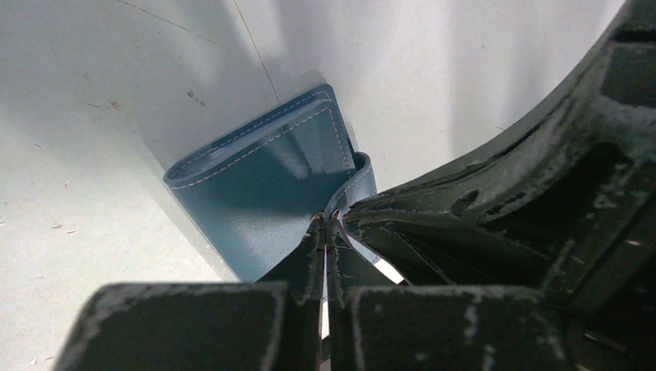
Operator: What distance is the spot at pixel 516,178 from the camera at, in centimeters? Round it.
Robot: 6 cm.
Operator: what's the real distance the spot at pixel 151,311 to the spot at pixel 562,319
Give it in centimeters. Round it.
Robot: 8 cm.
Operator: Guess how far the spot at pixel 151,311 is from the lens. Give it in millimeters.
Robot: 33 mm.
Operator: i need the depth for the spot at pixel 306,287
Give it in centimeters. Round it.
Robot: 8 cm.
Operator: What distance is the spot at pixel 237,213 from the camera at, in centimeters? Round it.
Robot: 13 cm.
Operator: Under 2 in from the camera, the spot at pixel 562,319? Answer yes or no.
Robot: No.
